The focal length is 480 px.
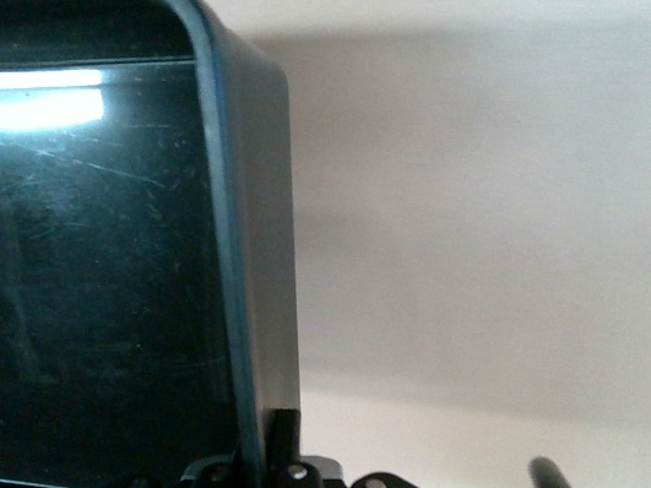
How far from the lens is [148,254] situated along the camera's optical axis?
0.200 m

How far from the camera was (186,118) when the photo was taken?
179 mm

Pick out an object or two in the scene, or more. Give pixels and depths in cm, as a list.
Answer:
- box [258, 248]: 10.8 cm

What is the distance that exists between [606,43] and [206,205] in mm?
218

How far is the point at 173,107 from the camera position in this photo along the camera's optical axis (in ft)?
0.583

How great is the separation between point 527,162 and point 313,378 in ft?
0.750

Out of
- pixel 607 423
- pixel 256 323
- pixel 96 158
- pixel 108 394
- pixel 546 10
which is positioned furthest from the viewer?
pixel 607 423

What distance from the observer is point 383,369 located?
1.211 feet

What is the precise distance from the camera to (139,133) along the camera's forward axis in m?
0.183

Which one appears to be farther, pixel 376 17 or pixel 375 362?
pixel 375 362

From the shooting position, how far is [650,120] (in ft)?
0.853

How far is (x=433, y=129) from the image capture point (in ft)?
0.936

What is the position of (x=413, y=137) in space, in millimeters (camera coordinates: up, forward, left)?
(63, 290, -53)

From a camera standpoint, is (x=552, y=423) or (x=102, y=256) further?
(x=552, y=423)

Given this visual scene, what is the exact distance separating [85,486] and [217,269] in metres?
0.149

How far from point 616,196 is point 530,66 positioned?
0.298ft

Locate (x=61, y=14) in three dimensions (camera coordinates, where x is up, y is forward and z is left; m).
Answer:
(0.061, 0.123, 0.070)

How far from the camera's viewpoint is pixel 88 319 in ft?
0.704
